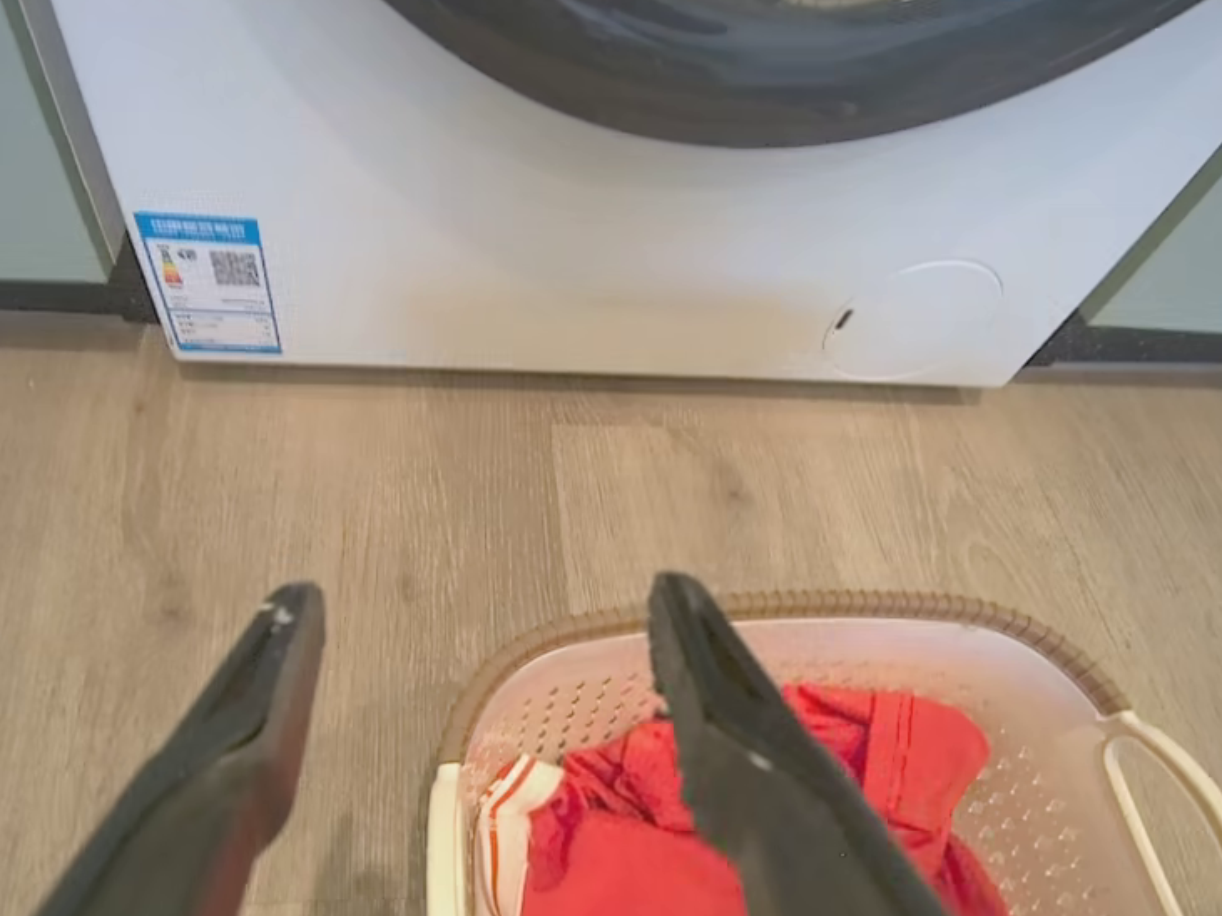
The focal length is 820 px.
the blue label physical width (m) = 0.070
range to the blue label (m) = 0.491
